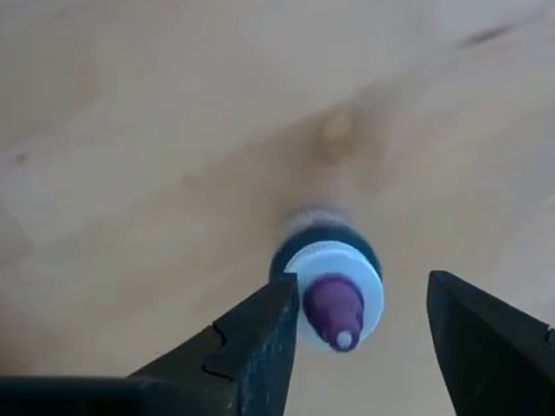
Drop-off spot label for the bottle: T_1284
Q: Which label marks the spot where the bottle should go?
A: The bottle should go to the spot labelled T_1284.
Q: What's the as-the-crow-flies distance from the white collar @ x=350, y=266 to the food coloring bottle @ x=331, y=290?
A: It's about 0.9 cm.
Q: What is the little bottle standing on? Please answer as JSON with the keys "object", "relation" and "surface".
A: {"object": "small bottle", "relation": "on", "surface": "pale wood-like surface"}
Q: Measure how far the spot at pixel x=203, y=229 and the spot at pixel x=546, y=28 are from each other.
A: I get 18.0 cm.
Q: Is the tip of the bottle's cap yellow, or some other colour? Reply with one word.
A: Purple
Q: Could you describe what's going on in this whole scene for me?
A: A small bottle with a purple tip and a white collar stands on a pale, wood-like surface, seen from above. Two dark gripper fingers reach in from the bottom of the view, one on each side of the bottle. The surface has some brownish streaks and a knot-like spot.
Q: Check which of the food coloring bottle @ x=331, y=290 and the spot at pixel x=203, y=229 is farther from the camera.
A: The spot at pixel x=203, y=229 is further away.
